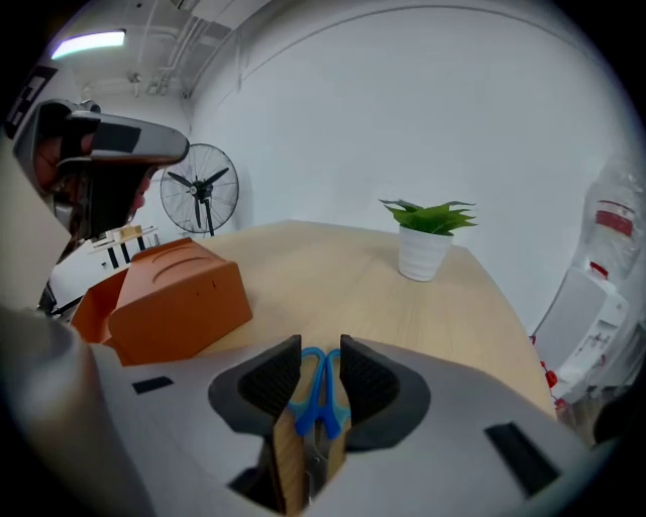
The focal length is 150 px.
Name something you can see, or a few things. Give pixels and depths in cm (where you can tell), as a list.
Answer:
- table [343, 279]: 28.2 cm
- scissors [319, 393]
- potted plant [425, 237]: 22.7 cm
- container [171, 296]

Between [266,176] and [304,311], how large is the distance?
1.099 m

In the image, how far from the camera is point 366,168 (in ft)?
2.051

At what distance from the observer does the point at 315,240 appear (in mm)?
515

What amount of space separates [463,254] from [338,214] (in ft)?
1.952

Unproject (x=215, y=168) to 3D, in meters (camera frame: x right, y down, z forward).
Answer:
(-0.861, -0.748, 0.960)

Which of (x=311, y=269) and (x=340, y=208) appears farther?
(x=340, y=208)

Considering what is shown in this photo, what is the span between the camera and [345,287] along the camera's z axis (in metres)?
0.257

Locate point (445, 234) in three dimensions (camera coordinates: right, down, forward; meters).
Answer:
(0.223, -0.048, 0.230)

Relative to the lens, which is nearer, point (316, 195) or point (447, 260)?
point (447, 260)

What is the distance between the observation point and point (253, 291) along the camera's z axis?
240 millimetres

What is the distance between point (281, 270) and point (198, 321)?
198 millimetres

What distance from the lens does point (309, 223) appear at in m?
0.840

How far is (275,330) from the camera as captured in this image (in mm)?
168

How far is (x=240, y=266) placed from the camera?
0.324 metres

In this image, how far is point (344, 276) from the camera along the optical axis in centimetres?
29.3

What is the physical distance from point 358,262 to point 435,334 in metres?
0.227
